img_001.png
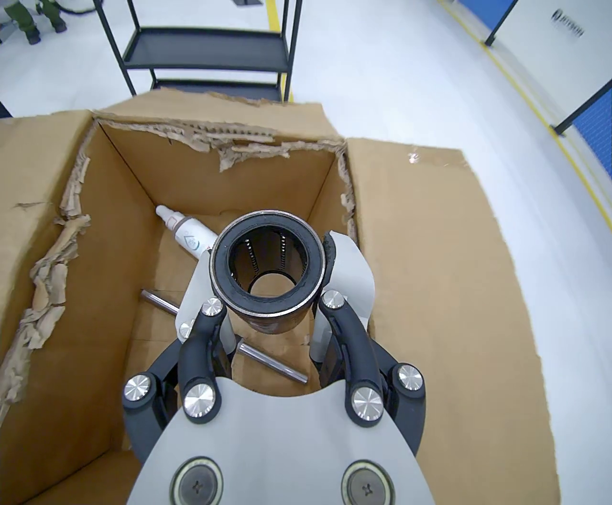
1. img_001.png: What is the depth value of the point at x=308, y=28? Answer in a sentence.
The depth is 1.81 meters.
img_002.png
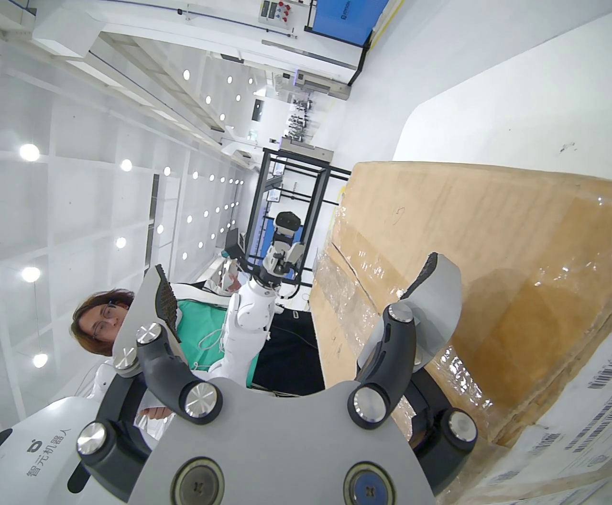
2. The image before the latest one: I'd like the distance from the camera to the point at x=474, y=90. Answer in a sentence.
I'd estimate 1.74 meters.
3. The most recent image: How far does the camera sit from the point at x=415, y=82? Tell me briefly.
About 1.95 meters from the camera.
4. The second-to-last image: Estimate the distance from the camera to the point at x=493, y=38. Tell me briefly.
Roughly 2.08 meters.
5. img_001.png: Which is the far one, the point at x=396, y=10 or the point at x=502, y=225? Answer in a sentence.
That would be the point at x=396, y=10.
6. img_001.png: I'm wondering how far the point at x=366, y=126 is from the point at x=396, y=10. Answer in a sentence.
I get 1.97 meters.
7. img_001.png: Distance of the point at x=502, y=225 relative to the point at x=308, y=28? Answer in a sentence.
My estimate is 2.09 meters.
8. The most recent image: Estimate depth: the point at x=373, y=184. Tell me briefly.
0.26 meters or so.
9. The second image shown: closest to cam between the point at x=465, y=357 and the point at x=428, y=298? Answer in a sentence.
The nearer one is the point at x=428, y=298.
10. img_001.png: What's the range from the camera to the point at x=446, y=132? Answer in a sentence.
The point at x=446, y=132 sits about 1.49 meters away.
